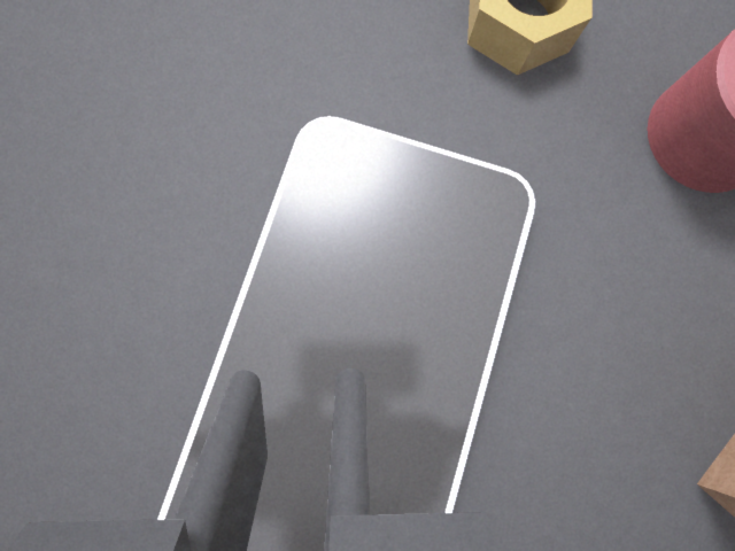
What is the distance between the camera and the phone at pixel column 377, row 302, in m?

0.143 metres

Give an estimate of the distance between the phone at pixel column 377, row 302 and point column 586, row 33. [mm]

110 millimetres

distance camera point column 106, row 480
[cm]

14.2 centimetres

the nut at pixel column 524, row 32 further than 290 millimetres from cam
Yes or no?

no

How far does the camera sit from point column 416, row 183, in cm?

14.9 centimetres

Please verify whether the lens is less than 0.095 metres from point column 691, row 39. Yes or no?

no

